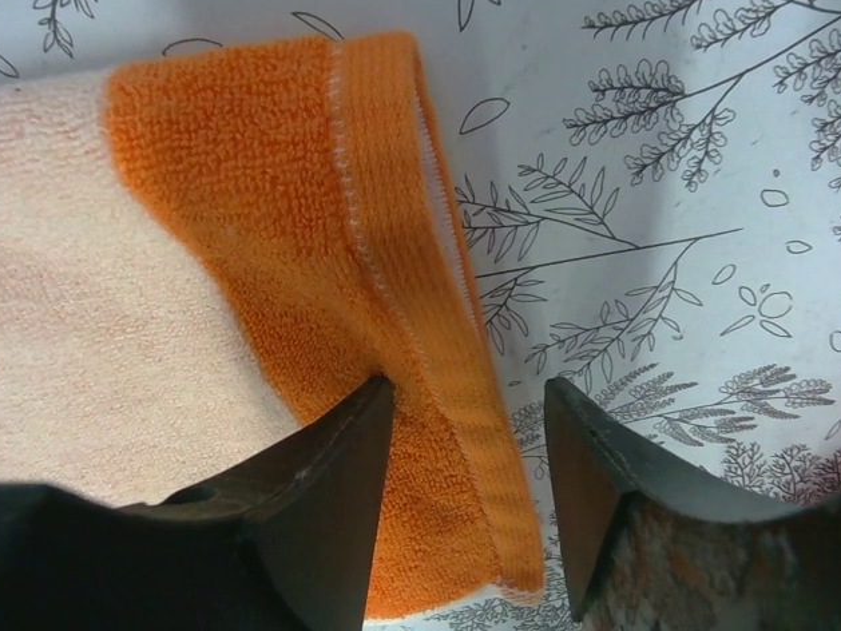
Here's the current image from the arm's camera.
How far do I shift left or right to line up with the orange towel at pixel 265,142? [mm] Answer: 36 millimeters to the left.
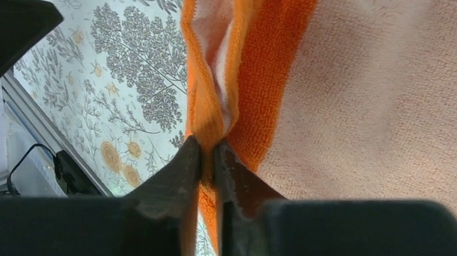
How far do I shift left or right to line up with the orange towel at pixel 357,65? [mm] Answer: 71 millimeters to the right.
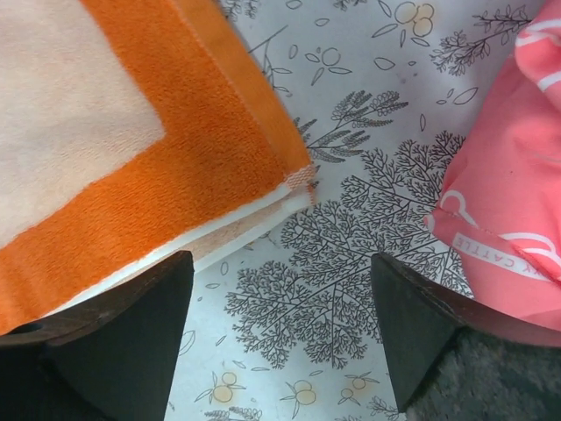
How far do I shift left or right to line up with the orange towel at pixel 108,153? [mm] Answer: 87 millimeters to the left.
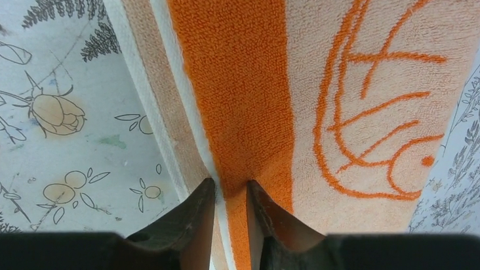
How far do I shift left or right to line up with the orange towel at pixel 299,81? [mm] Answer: 33 millimeters to the right.
